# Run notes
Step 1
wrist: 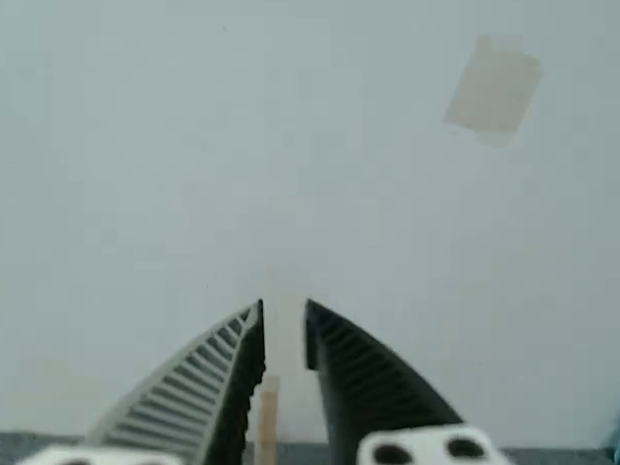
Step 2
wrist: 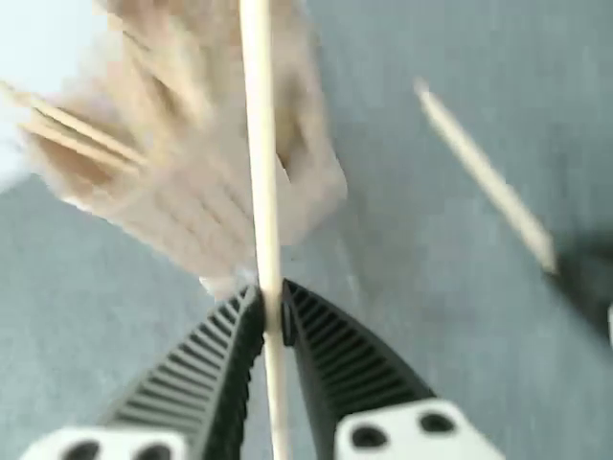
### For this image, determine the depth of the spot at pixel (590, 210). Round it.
0.27 m

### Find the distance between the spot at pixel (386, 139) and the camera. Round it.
0.32 m

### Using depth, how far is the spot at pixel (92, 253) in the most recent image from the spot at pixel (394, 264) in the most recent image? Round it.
0.26 m

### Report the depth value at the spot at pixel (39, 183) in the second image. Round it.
0.43 m

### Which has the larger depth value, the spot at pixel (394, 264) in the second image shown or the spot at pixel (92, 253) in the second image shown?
the spot at pixel (92, 253) in the second image shown

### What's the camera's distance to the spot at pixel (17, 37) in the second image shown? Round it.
0.37 m

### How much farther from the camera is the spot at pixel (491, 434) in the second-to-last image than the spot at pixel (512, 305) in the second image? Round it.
0.24 m

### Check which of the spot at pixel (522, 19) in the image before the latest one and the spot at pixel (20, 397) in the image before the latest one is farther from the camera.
the spot at pixel (20, 397) in the image before the latest one

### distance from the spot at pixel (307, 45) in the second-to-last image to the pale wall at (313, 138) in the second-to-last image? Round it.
0.06 m

